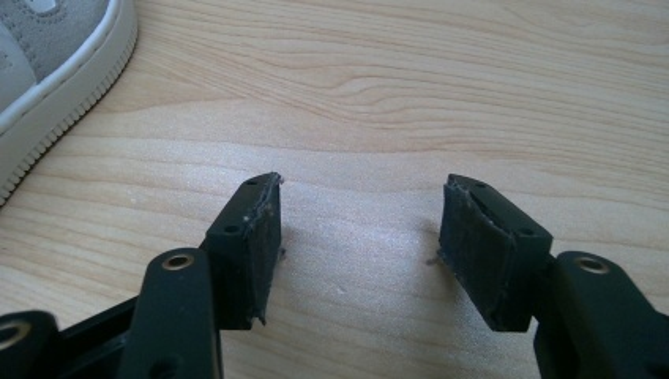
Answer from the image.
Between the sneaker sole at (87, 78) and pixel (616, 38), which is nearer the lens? sneaker sole at (87, 78)
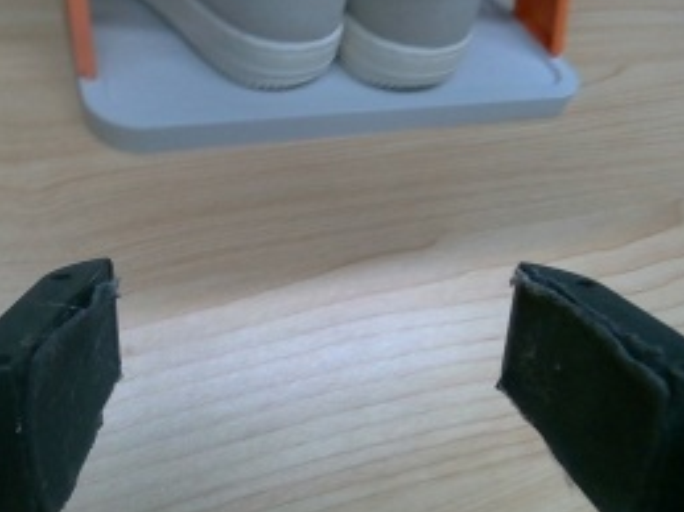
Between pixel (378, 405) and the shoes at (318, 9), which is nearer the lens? pixel (378, 405)
